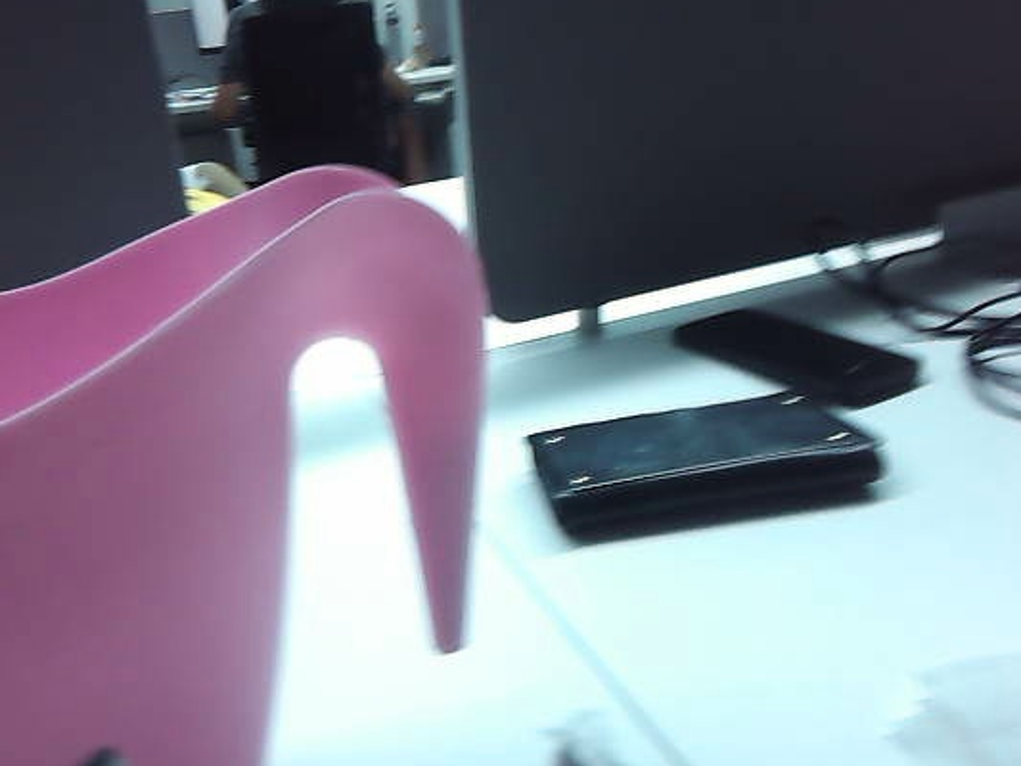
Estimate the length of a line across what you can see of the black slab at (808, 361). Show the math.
Physical size ~ 16.6 cm
Endpoints: (688, 322), (903, 392)
Size in the image = sqrt((903 - 688)**2 + (392 - 322)**2) = 226 px
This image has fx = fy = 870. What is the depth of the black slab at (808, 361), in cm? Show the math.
Depth = focal length * physical size / size in the image = 870 * 16.6 / 226 = 63.9 cm
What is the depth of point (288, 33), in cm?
299.4
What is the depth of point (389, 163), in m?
3.40
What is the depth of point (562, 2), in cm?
60.3
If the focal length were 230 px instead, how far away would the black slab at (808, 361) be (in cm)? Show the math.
Depth = focal length * physical size / size in the image = 230 * 16.6 / 226 = 16.9 cm
